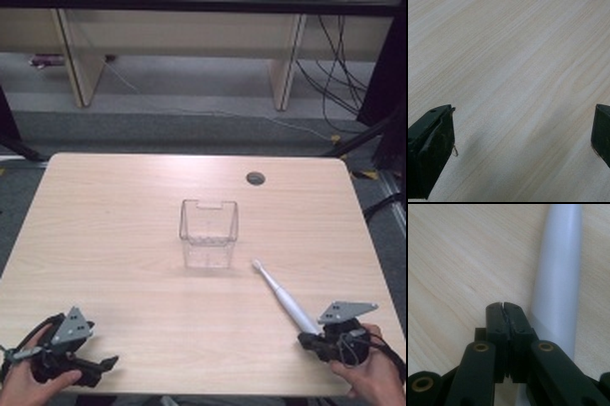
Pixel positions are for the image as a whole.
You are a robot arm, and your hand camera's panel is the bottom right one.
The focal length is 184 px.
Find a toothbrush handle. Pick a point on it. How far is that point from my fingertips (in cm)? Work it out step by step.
Where the fingertips would meet: pixel (499, 315), depth ≈ 11.2 cm
Toothbrush handle: pixel (558, 276), depth ≈ 11.4 cm
Ahead = object depth - fingertip depth = 11.4 - 11.2 = 0.2 cm
Right of the fingertips ≈ 3.7 cm
Down from the fingertips ≈ -2.5 cm
Total distance = √(ahead² + right² + down²) = √(0.2² + 3.7² + (-2.5)²) = 4.5 cm
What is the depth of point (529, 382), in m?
0.072
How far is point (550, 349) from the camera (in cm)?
6.8
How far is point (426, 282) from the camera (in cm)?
13.5
